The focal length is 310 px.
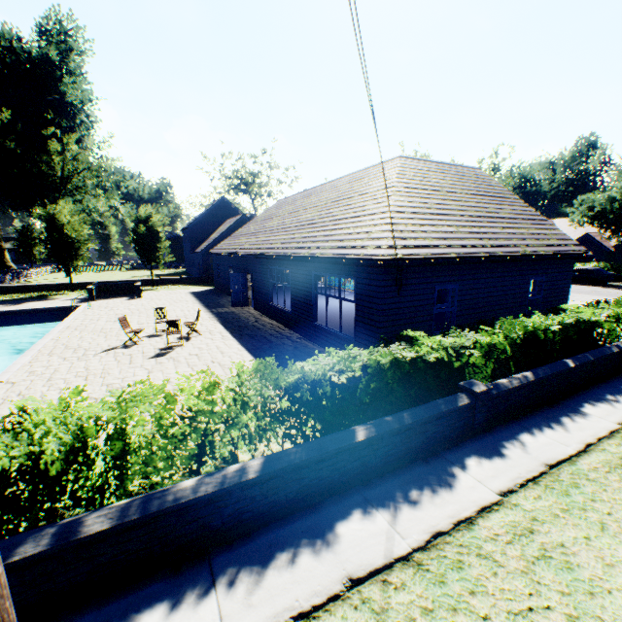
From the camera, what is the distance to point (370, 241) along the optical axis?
9148mm

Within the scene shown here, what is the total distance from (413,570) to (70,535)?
378 cm

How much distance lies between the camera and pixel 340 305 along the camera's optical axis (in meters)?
10.5

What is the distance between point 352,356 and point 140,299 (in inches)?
885

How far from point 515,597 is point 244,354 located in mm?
9318

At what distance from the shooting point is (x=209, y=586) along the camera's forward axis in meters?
3.43

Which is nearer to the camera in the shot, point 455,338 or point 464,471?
point 464,471

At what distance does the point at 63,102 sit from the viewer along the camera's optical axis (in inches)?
1656

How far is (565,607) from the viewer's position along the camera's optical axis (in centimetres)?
319

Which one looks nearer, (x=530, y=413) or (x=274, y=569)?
(x=274, y=569)

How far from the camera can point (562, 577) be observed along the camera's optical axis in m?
3.48

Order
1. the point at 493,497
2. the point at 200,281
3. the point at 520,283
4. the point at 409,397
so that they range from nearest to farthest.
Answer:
the point at 493,497, the point at 409,397, the point at 520,283, the point at 200,281

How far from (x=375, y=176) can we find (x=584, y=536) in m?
13.5

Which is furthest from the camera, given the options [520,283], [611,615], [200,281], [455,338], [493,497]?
[200,281]

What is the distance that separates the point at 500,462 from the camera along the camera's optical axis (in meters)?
5.36

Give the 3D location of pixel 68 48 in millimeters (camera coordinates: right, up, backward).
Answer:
(-32820, 35582, -42094)

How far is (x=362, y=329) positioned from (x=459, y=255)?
3.69 metres

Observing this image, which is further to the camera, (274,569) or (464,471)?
(464,471)

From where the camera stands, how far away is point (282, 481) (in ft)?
14.4

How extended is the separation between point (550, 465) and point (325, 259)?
7858mm

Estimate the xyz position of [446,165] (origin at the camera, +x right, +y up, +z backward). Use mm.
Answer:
(6658, 7136, -15273)

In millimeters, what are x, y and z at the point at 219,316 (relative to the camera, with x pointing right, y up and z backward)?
(-5214, -303, -17656)

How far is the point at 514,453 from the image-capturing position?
5.58 metres
